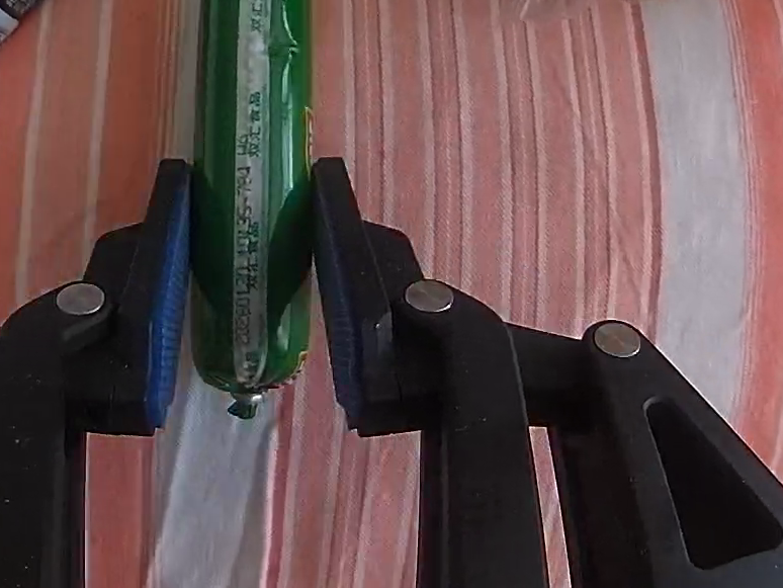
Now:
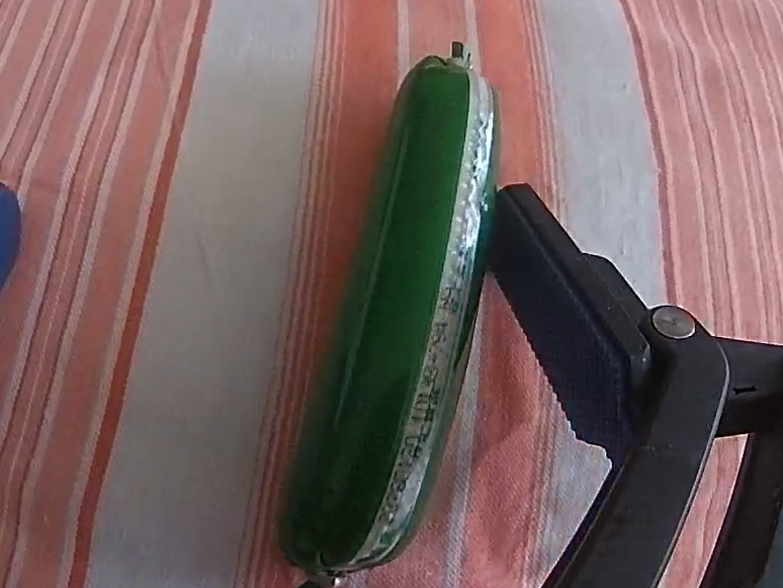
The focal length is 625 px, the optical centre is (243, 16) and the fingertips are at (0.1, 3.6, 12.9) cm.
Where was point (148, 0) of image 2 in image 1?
[602, 204]
